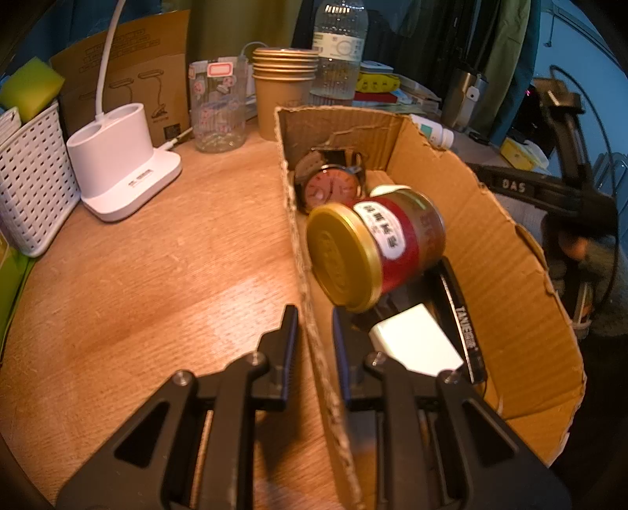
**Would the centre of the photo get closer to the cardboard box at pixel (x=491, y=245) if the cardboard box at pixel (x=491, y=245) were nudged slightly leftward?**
yes

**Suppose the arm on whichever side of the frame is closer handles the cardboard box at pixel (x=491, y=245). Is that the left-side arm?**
no

